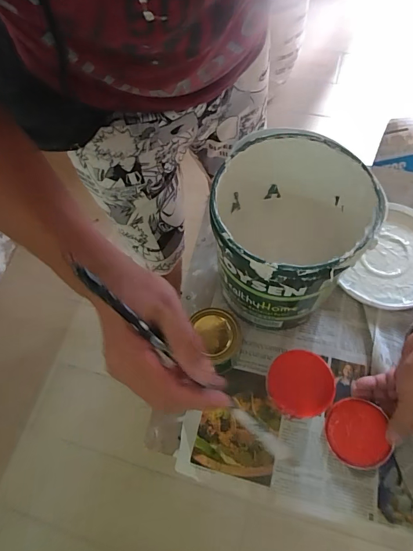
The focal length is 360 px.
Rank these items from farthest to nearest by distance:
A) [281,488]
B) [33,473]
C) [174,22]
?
1. [33,473]
2. [281,488]
3. [174,22]

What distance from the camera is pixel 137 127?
492 mm

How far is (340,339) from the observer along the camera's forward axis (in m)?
0.507

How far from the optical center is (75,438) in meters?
1.000

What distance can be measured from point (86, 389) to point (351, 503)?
0.849 meters

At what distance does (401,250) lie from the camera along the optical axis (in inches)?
21.36

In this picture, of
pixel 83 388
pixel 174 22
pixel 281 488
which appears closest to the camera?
pixel 174 22

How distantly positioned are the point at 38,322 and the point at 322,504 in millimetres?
1021

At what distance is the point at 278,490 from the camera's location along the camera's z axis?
434mm

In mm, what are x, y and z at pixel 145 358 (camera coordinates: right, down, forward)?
(-46, 63, 272)

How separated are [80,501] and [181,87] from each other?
97.6 cm

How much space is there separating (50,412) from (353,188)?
3.328ft

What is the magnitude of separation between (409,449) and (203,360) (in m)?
0.300

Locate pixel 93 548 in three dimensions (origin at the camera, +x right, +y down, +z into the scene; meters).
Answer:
(-0.266, 0.639, 0.840)

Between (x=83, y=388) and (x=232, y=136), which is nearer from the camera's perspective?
(x=232, y=136)

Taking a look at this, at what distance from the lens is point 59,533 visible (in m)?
0.859

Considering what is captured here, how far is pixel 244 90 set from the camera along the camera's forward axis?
1.882ft

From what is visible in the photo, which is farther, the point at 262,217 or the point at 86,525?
the point at 86,525

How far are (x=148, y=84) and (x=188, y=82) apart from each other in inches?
1.69

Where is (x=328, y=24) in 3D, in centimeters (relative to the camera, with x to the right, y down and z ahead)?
(51.9, -107.4, 153.2)

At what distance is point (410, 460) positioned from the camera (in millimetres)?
403

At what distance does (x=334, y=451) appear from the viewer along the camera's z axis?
0.447m

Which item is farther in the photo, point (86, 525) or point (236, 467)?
point (86, 525)
